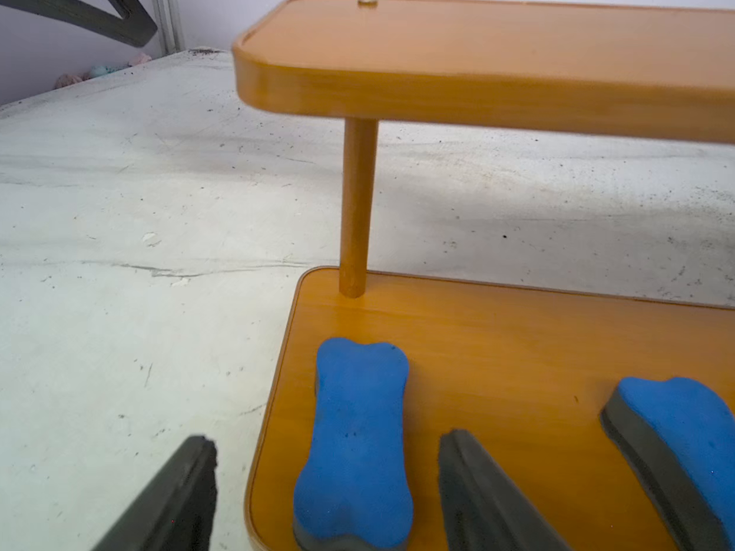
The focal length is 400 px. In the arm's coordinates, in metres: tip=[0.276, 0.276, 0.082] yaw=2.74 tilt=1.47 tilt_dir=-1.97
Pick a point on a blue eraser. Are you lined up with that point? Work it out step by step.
Blue eraser: at (353, 506)
Going straight down, the gripper lands at: (325, 544)
Gap right in the image ≈ 0.009 m
Gap up in the image ≈ 0.008 m
Image right, in the arm's axes = (cos(yaw), sin(yaw)) = (cos(2.74), sin(2.74)) = (-0.920, 0.391)
Image up, in the arm's axes = (-sin(yaw), cos(yaw)) = (-0.391, -0.920)
Move = gap right × image right + gap up × image up = 0.009 × (-0.920, 0.391) + 0.008 × (-0.391, -0.920) = (-0.011, -0.004) m
New position = tip + move = (0.276, 0.276) + (-0.011, -0.004) = (0.265, 0.272) m
Distance to move = √((-0.011)² + (-0.004)²) = 0.012 m
Lined up (within 0.02 m)? 0.012 < 0.02, so yes
